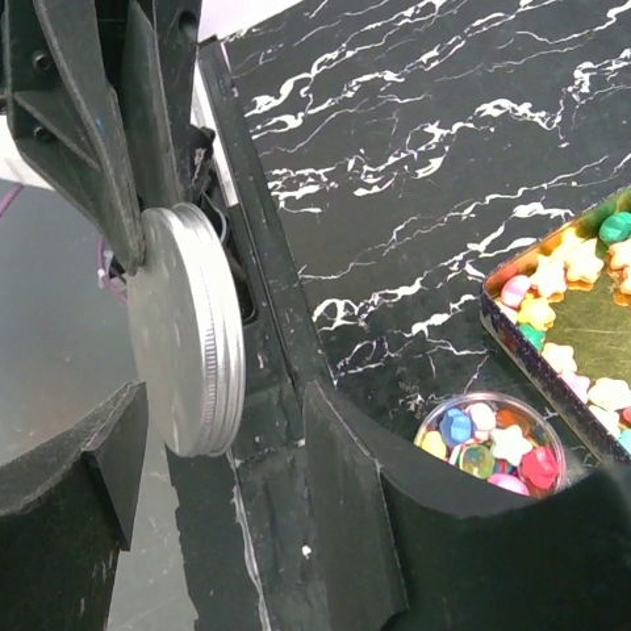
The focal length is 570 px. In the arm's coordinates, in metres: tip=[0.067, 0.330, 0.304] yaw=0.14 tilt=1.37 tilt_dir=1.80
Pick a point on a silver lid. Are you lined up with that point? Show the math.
Silver lid: at (183, 303)
Where the gripper would land, going straight down: (245, 411)
Gap right in the picture ~ -0.012 m
Gap up in the picture ~ 0.029 m
Picture right, in the arm's axes = (cos(yaw), sin(yaw)) = (cos(0.14), sin(0.14)) = (0.990, 0.140)
Picture up, in the arm's axes = (-sin(yaw), cos(yaw)) = (-0.140, 0.990)
Move = gap right * picture right + gap up * picture up = -0.012 * (0.990, 0.140) + 0.029 * (-0.140, 0.990) = (-0.016, 0.027) m
Goal = tip + move = (0.067, 0.330) + (-0.016, 0.027) = (0.051, 0.357) m
Distance to move = sqrt((-0.016)**2 + 0.027**2) = 0.031 m
Lined up (within 0.02 m)? 0.031 >= 0.02, so no
